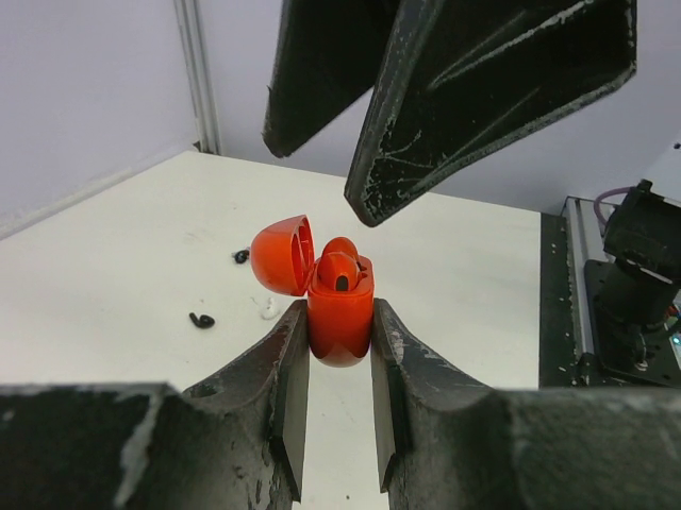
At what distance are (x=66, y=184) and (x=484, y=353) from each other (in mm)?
659

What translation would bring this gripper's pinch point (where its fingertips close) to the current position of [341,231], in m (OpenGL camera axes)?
(-0.006, 0.053, -0.458)

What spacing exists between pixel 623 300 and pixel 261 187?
0.56m

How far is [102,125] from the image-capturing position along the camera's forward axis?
0.68 m

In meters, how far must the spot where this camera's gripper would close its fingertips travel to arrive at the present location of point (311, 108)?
0.08

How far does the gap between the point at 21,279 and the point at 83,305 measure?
0.11 meters

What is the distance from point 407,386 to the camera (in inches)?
2.93

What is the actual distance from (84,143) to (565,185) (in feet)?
2.63

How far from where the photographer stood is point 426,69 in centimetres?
9.5

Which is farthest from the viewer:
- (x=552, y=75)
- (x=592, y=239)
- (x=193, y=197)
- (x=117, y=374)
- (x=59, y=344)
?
(x=193, y=197)

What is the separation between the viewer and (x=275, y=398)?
0.07 metres

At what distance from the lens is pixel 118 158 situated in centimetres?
72.9

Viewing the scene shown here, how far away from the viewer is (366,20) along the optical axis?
0.16 meters

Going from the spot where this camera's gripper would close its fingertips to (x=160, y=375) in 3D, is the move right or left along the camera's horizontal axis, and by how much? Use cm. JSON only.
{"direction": "left", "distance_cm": 17.1}

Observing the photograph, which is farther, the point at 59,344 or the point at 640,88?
the point at 640,88

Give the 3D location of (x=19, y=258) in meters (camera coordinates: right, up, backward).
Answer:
(-0.424, -0.006, -0.531)

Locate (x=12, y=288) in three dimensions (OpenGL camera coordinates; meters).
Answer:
(-0.393, -0.040, -0.482)

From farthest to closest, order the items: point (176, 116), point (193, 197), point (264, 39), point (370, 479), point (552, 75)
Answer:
point (176, 116) → point (264, 39) → point (193, 197) → point (370, 479) → point (552, 75)

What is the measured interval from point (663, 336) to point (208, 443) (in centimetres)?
51.6

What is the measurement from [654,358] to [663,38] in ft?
1.48

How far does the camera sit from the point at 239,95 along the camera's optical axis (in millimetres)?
843

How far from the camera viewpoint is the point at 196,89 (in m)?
0.85

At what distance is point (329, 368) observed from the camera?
39.4 centimetres

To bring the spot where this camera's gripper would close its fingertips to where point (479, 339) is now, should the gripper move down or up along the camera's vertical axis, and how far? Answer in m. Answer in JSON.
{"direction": "down", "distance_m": 0.069}

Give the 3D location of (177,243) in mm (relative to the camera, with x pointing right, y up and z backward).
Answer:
(-234, 14, -570)

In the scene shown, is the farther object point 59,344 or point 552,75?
point 59,344

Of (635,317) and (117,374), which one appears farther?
(635,317)
